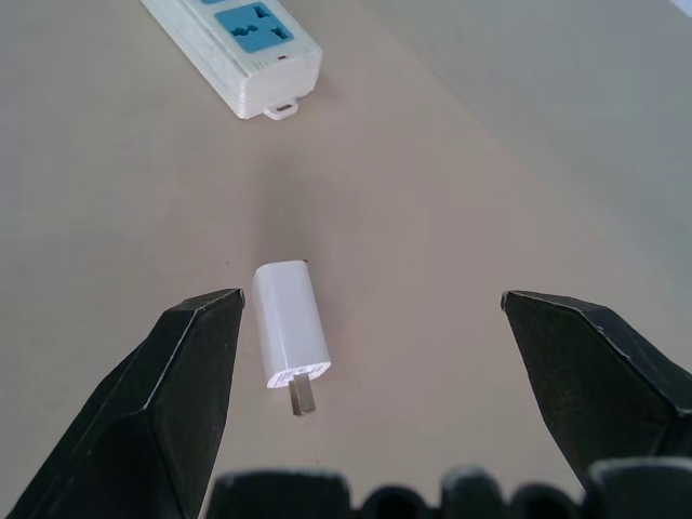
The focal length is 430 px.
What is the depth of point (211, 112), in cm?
25.8
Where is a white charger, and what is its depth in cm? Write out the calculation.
Pixel: (289, 324)
Opposite edges: (280, 263), (305, 412)
Size in pixels = √((305 - 280)² + (412 - 263)²) = 151 px
Actual size ≈ 7.0 cm
Depth = focal length × actual size / size in pixels = 430 × 7.0 / 151 = 19.9 cm
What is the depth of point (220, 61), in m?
0.245
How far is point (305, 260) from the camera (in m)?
0.233
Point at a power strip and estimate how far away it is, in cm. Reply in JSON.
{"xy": [255, 54], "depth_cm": 24.3}
